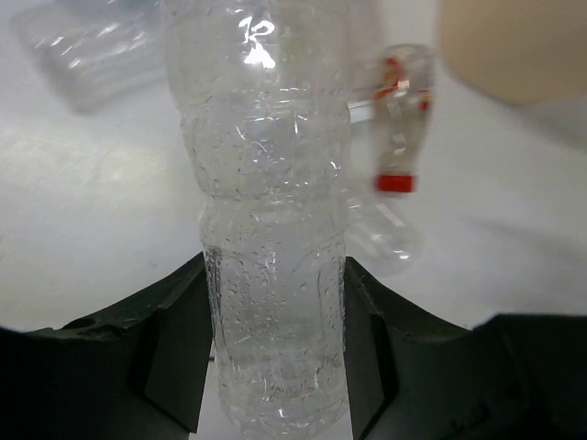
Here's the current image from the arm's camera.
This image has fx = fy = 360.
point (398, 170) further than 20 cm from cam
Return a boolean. True
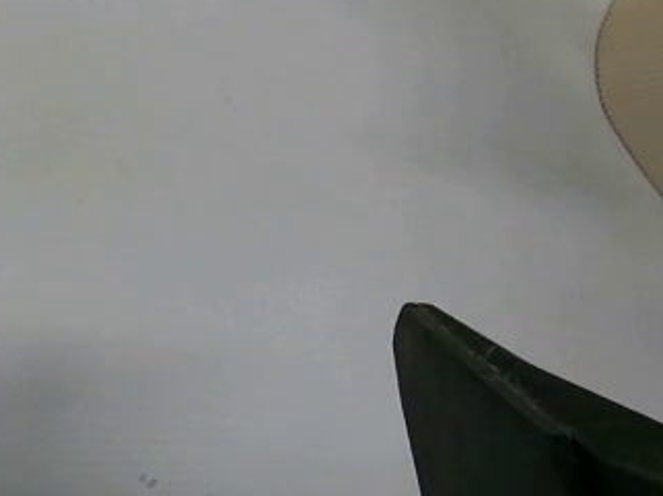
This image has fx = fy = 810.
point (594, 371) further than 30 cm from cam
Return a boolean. True
